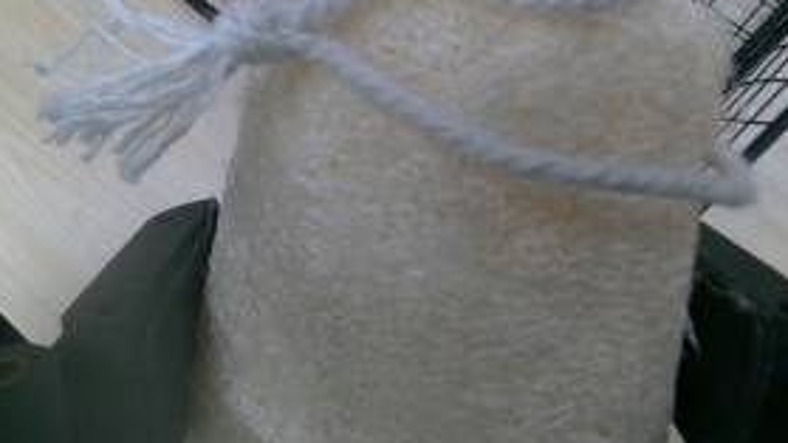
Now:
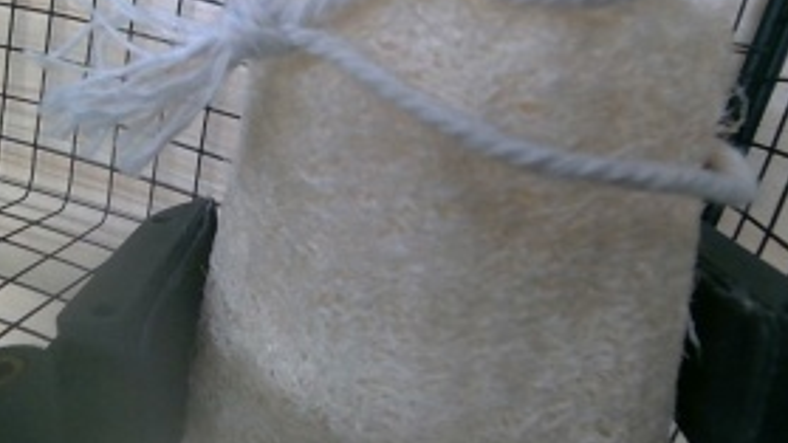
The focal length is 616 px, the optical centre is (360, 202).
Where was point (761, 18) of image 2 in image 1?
[764, 24]
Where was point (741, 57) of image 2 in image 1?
[742, 44]
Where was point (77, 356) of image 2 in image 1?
on the gripper
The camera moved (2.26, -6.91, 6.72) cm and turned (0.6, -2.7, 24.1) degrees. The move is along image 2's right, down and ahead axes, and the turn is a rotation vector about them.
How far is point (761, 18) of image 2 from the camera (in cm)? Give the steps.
In image 1: (764, 24)
Lens distortion: small
With the camera's turn undone = (764, 24) rotated by (-0.6, 2.7, -24.1) degrees = (693, -133)
Disparity in y = -133 - 18 = -151 px
Pixels from centre = -133 - 202 = -335 px
Depth = (focal length × move down - pixels from centre × move ahead) / disparity = (616 × (-6.91) - (-335) × 6.72) / (-151) = (-4256.56 - (-2251.2)) / (-151) = -2005.36 / (-151) = 13.3 cm
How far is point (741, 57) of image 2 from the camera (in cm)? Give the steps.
In image 1: (742, 44)
Lens distortion: small
With the camera's turn undone = (742, 44) rotated by (-0.6, 2.7, -24.1) degrees = (681, -105)
Disparity in y = -105 - 57 = -162 px
Pixels from centre = -105 - 202 = -307 px
Depth = (focal length × move down - pixels from centre × move ahead) / disparity = (616 × (-6.91) - (-307) × 6.72) / (-162) = (-4256.56 - (-2063.04)) / (-162) = -2193.52 / (-162) = 13.5 cm
